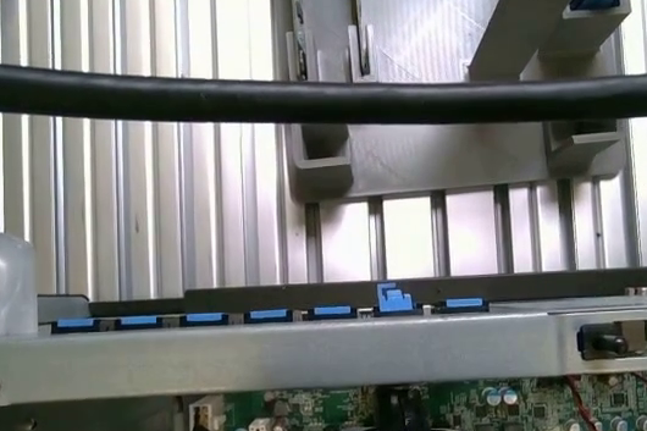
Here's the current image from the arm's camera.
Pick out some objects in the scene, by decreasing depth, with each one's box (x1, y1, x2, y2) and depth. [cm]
blue plastic clip: [377, 282, 414, 313], 15.9 cm
blue plastic clip: [248, 309, 289, 321], 14.7 cm
blue plastic clip: [118, 315, 159, 326], 14.7 cm
blue plastic clip: [446, 298, 483, 309], 14.7 cm
blue plastic clip: [314, 305, 352, 317], 14.6 cm
blue plastic clip: [56, 317, 96, 330], 14.6 cm
blue plastic clip: [186, 313, 223, 324], 14.5 cm

